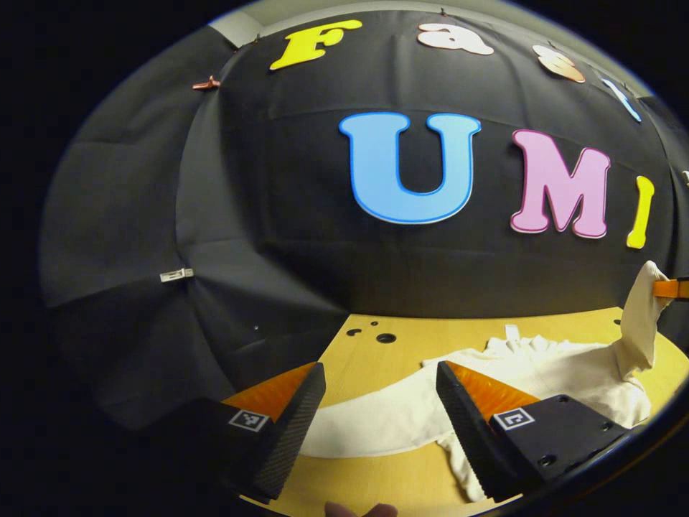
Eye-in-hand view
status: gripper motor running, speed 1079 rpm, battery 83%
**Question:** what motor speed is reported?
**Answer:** The reported motor speed is 1079 rpm.

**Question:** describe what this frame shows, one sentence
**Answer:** A fisheye view of a gripper over a light wooden table with a white garment on it, in front of a black cloth backdrop decorated with colourful letters.

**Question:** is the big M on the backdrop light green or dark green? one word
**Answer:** Pink

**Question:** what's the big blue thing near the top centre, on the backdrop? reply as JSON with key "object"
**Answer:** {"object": "letter U"}

**Question:** distance from the table at (364, 359) to the white garment at (537, 367)? Report lengths in m.
**Answer:** Approx. 0.414 m

